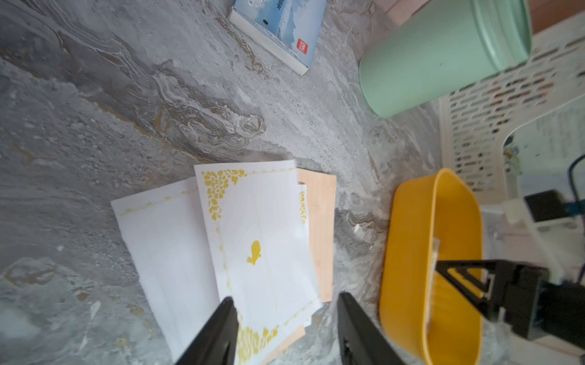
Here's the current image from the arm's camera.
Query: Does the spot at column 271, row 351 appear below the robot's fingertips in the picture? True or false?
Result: True
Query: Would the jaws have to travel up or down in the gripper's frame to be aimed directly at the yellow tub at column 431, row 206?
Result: down
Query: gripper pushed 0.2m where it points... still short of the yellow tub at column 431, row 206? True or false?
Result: False
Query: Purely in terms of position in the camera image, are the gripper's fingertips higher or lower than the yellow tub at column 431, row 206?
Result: Lower
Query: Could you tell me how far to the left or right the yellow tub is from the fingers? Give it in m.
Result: right by 0.178
